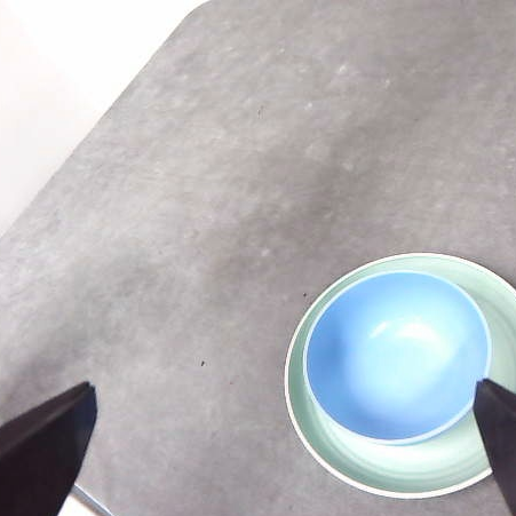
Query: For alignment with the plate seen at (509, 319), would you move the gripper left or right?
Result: right
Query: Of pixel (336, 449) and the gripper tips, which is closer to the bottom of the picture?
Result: pixel (336, 449)
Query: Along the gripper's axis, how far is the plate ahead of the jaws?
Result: about 25.0 cm
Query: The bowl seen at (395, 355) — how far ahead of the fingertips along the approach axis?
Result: about 26.6 cm
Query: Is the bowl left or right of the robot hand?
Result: right
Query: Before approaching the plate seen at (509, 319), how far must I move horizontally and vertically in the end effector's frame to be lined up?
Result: right by 17.1 cm and down by 10.4 cm
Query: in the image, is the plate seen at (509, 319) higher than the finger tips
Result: yes
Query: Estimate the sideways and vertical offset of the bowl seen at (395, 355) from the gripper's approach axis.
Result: right by 9.0 cm and down by 14.4 cm
